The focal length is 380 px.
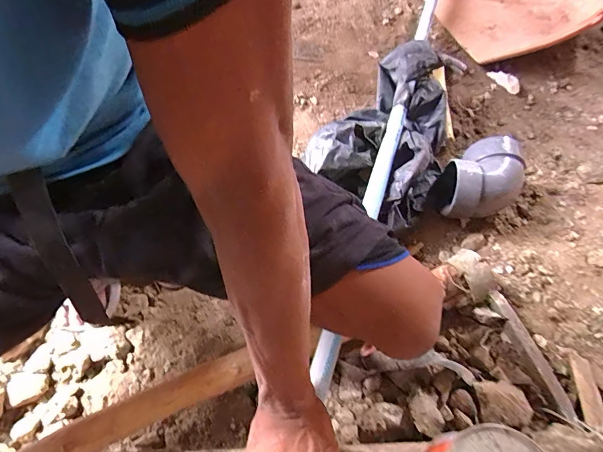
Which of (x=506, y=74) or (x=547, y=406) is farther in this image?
(x=506, y=74)

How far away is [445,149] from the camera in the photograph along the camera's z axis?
74.6 centimetres

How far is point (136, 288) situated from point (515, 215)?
64.0 cm

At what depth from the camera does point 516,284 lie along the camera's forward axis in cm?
58.2

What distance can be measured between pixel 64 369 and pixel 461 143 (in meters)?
0.77

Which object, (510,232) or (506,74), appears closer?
(510,232)

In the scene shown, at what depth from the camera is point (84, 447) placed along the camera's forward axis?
1.232 ft

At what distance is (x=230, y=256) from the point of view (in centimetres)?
24.2

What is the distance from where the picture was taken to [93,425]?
1.274 ft

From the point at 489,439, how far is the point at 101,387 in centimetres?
45.8

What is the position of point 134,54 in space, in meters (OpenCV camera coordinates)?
(-0.073, -0.075, 0.165)

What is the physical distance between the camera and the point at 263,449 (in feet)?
1.17

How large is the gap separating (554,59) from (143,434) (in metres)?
1.10

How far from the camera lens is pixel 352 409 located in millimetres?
490

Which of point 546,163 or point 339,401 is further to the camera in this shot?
point 546,163

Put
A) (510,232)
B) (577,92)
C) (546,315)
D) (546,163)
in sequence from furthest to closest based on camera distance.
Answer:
(577,92), (546,163), (510,232), (546,315)

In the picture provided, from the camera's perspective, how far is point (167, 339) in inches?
20.50

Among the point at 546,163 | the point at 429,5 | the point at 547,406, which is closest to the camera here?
the point at 547,406

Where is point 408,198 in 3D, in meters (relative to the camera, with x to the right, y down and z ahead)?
(0.179, -0.046, 0.628)

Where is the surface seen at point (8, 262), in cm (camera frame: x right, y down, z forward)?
(-24.9, 3.1, 32.0)

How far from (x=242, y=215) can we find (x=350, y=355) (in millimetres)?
357

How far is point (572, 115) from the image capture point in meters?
0.80

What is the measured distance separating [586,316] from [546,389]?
14.0cm
